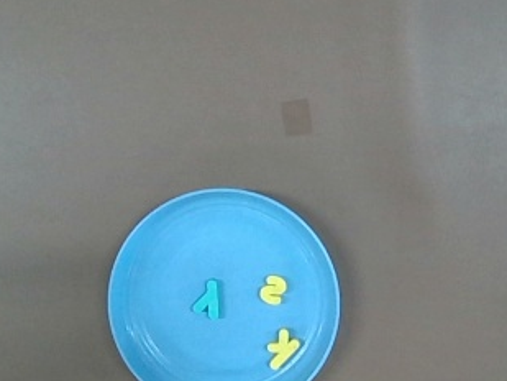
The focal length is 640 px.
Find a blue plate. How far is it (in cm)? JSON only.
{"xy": [225, 288], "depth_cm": 55.8}
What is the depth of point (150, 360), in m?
0.56
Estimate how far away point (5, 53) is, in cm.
55.7
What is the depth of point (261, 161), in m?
0.55
